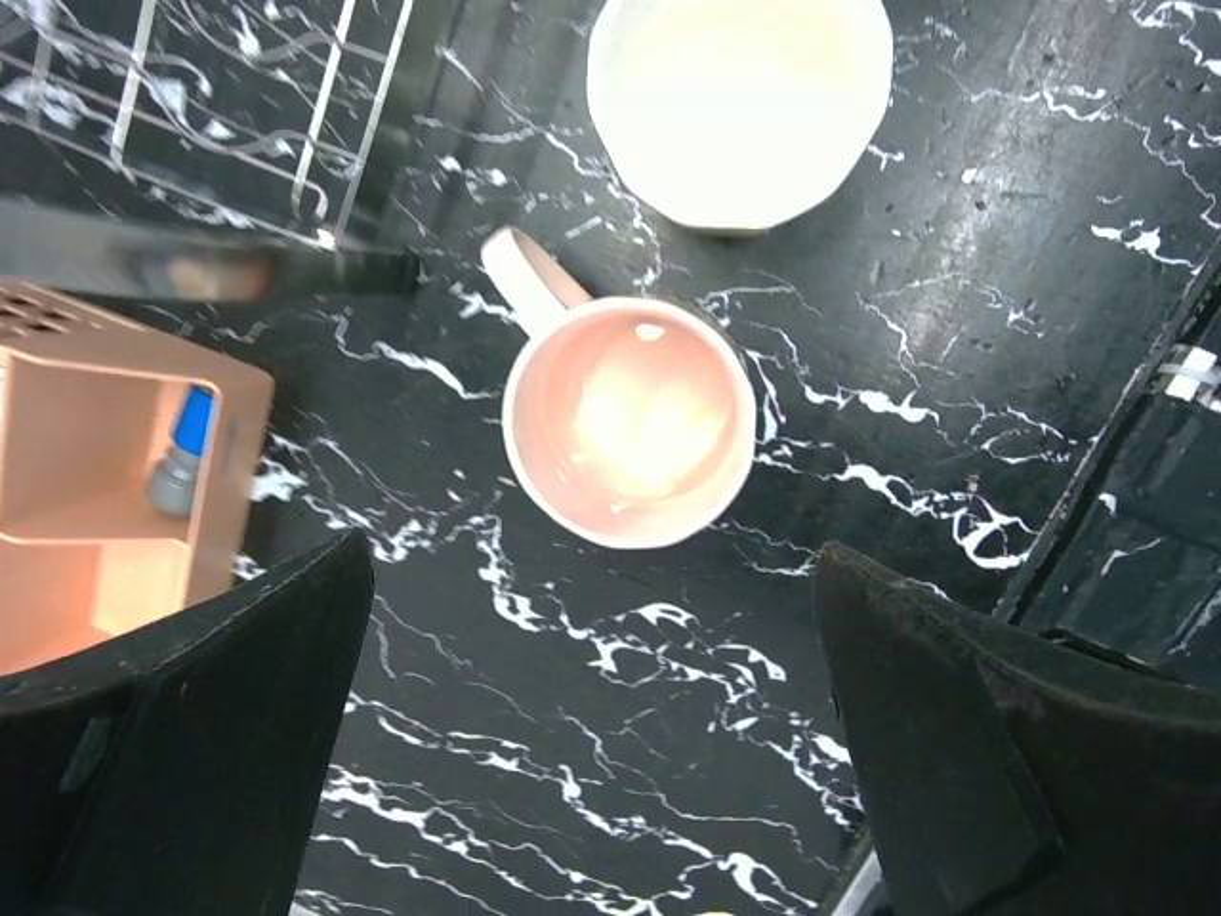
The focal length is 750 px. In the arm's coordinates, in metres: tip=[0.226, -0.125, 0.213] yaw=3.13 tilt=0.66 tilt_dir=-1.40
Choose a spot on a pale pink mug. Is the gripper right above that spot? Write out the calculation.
Pale pink mug: at (630, 395)
Where the gripper would land: (658, 409)
Offset right in the image ≈ -0.013 m
Offset up in the image ≈ 0.007 m
Image right, in the arm's axes = (cos(yaw), sin(yaw)) = (cos(3.13), sin(3.13)) = (-1.000, 0.012)
Image up, in the arm's axes = (-sin(yaw), cos(yaw)) = (-0.012, -1.000)
Move = offset right × image right + offset up × image up = -0.013 × (-1.000, 0.012) + 0.007 × (-0.012, -1.000) = (0.013, -0.007) m
New position = tip + move = (0.226, -0.125) + (0.013, -0.007) = (0.239, -0.132) m
Distance to move = √(0.013² + (-0.007)²) = 0.015 m
Lined up (within 0.02 m)? 0.015 < 0.02, so yes
